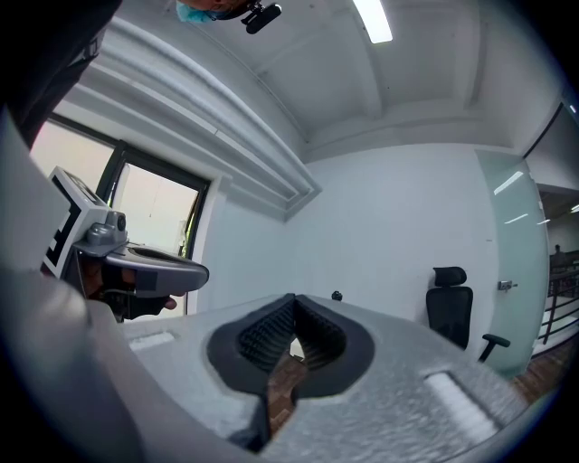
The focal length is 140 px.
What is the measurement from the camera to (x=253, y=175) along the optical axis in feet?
4.838

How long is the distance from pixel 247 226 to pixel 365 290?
4.528ft

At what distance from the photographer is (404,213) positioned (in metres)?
1.141

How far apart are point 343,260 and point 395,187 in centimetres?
98.2

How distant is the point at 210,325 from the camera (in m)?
0.055

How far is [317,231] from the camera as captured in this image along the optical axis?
165.0cm

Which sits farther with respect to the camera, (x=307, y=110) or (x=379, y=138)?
(x=307, y=110)

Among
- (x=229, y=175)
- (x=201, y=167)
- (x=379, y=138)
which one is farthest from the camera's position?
(x=379, y=138)

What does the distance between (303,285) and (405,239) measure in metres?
1.213

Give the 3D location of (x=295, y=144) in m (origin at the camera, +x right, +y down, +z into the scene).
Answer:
(0.060, -1.388, 2.091)

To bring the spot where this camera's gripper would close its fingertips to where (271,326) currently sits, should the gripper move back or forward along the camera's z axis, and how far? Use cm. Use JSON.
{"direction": "back", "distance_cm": 3.0}

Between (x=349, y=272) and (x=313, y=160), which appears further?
(x=313, y=160)

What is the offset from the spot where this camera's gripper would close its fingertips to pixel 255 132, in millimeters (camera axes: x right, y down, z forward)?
(-282, -810, 844)

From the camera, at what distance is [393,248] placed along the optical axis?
1.146m

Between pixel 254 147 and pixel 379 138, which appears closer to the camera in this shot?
pixel 254 147

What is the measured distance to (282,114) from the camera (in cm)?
183.8

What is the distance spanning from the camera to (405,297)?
0.962 meters

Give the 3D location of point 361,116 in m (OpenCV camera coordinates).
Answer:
(1.175, -1.877, 1.792)

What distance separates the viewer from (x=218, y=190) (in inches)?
44.78

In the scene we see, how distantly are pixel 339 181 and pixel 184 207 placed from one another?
6.091 ft

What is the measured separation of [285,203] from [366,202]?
43.99 inches

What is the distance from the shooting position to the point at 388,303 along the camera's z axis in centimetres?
103.3

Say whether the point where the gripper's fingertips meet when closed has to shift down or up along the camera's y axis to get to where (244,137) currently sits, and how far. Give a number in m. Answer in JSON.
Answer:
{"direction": "up", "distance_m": 0.791}

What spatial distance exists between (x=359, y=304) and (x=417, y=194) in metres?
1.259

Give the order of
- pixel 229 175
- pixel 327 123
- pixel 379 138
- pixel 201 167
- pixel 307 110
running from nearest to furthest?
pixel 201 167 → pixel 229 175 → pixel 379 138 → pixel 307 110 → pixel 327 123

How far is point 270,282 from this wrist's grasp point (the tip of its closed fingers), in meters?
1.725

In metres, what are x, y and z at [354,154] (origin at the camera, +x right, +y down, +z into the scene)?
(0.834, -0.977, 1.618)
